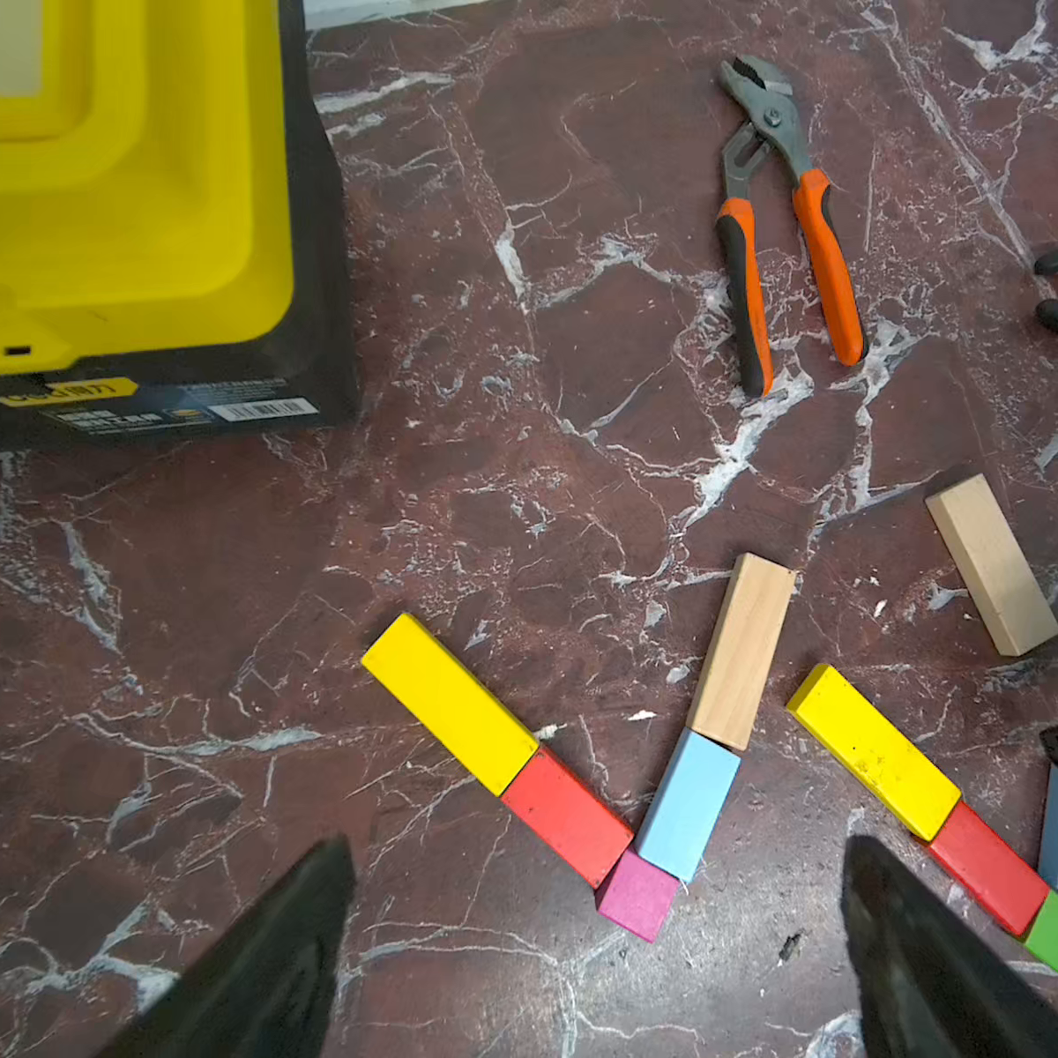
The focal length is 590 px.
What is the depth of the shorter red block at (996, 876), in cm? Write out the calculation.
Real size: about 6.2 cm
Edges: (943, 823), (1035, 915)
Size in the image = sqrt((1035 - 943)^2 + (915 - 823)^2) = 130 px
Distance = focal length * real size / size in the image = 590 * 6.2 / 130 = 28.1 cm
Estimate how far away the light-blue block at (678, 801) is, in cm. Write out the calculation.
Real size: about 3.2 cm
Edges: (657, 792), (717, 819)
Size in the image = sqrt((717 - 657)^2 + (819 - 792)^2) = 66 px
Distance = focal length * real size / size in the image = 590 * 3.2 / 66 = 28.6 cm
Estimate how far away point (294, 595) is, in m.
0.301
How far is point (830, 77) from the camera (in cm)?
37.8
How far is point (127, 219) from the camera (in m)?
0.148
